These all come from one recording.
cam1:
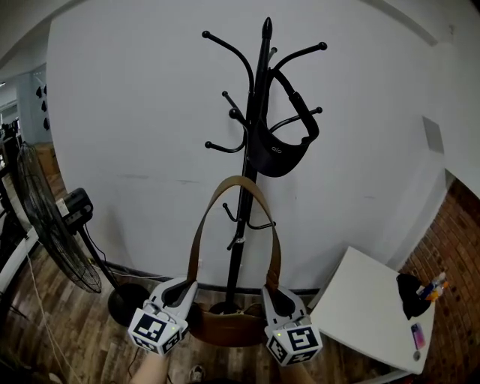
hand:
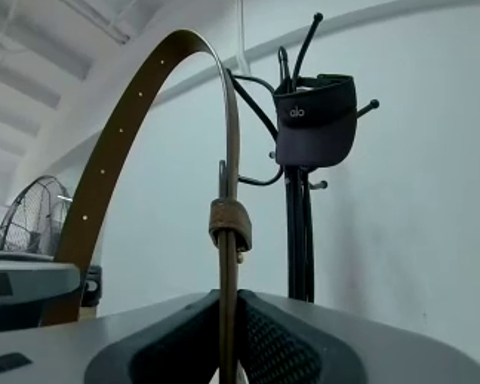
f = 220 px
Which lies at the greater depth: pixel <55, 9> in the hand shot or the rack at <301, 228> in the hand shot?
pixel <55, 9> in the hand shot

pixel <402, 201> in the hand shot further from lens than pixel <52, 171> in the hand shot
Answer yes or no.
no

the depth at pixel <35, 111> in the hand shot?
approximately 3.266 meters

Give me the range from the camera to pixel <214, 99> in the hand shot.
approximately 1.086 meters

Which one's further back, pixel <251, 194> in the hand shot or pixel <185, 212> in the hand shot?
pixel <185, 212> in the hand shot

